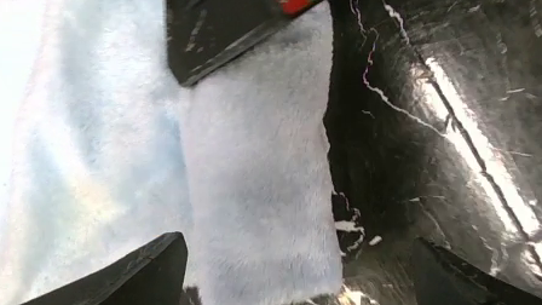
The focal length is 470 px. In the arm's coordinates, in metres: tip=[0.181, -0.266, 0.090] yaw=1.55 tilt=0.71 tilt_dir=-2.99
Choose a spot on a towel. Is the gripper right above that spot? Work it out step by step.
Towel: at (64, 149)
Spot straight below the gripper: (316, 218)
Error right in the image ~ -0.117 m
Error up in the image ~ 0.026 m
Image right, in the arm's axes = (cos(yaw), sin(yaw)) = (cos(1.55), sin(1.55)) = (0.021, 1.000)
Image up, in the arm's axes = (-sin(yaw), cos(yaw)) = (-1.000, 0.021)
Move = error right * image right + error up * image up = -0.117 * (0.021, 1.000) + 0.026 * (-1.000, 0.021) = (-0.028, -0.116) m
Target = tip + move = (0.181, -0.266) + (-0.028, -0.116) = (0.153, -0.382) m
Distance to move = sqrt((-0.028)**2 + (-0.116)**2) = 0.119 m
Lined up (within 0.02 m)? 0.119 >= 0.02, so no
